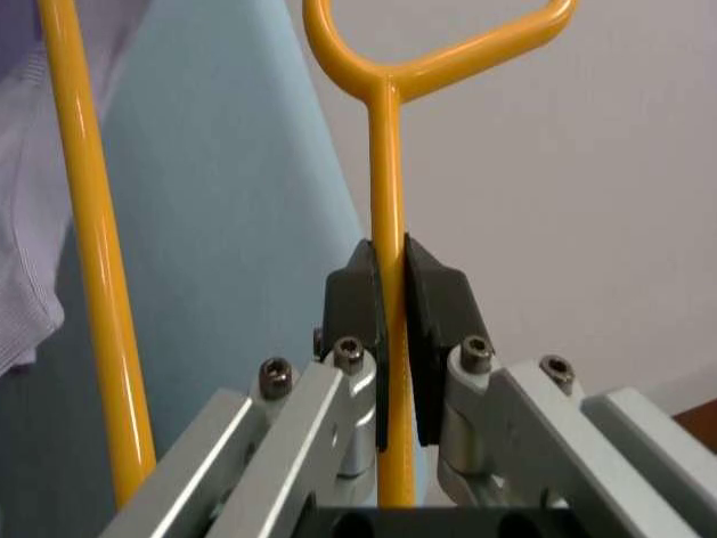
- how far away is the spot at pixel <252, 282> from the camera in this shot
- 53.5 cm
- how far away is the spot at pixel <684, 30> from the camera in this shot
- 54.7 cm
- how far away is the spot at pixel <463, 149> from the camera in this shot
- 60.6 cm
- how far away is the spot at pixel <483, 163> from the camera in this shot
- 60.5 cm
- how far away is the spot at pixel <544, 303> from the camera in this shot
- 62.2 cm
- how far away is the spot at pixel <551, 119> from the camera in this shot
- 58.3 cm
